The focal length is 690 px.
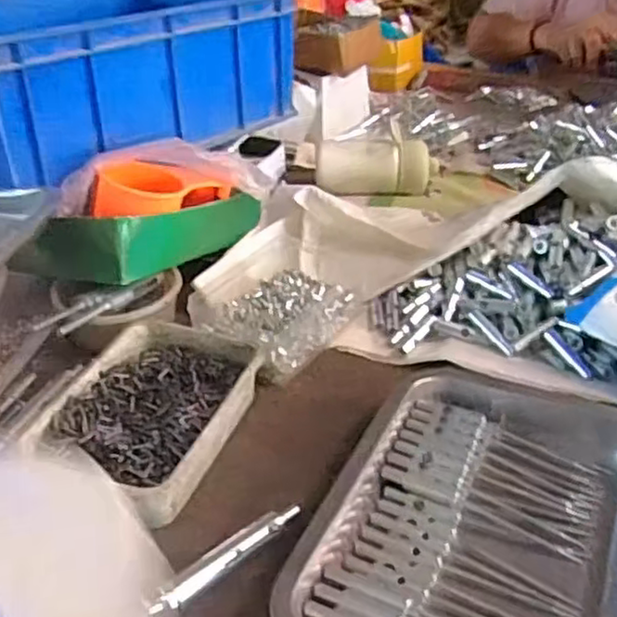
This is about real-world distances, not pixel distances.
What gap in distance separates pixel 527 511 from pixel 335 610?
150 mm

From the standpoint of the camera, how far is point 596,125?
95.6cm

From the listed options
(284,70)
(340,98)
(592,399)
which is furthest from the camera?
(340,98)

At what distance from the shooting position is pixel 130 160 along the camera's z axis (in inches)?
23.90

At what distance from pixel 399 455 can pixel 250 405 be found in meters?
0.138

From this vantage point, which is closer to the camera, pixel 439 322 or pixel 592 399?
pixel 592 399

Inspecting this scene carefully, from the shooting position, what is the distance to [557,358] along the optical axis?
1.914 ft

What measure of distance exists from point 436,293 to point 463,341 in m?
0.064

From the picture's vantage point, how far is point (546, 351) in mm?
590

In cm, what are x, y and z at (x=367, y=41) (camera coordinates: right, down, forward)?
(8.9, -40.0, 103.7)

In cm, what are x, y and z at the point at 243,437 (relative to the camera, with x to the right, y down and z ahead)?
(-5.0, 9.9, 52.9)

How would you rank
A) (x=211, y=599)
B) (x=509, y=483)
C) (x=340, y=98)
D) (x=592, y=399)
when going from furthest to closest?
(x=340, y=98) > (x=592, y=399) > (x=509, y=483) > (x=211, y=599)

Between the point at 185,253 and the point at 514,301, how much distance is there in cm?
32.7

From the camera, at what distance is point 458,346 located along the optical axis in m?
0.596

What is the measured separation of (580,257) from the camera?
0.633 meters

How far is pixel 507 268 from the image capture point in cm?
64.9

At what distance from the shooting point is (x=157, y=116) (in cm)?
68.2

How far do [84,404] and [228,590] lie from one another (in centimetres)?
18.2

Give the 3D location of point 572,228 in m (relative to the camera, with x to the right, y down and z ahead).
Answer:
(0.251, -0.076, 0.658)

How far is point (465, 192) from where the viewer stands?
2.879ft

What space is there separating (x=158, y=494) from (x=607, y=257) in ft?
1.471

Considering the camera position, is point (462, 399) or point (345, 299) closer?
point (462, 399)

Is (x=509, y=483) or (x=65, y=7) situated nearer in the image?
(x=509, y=483)
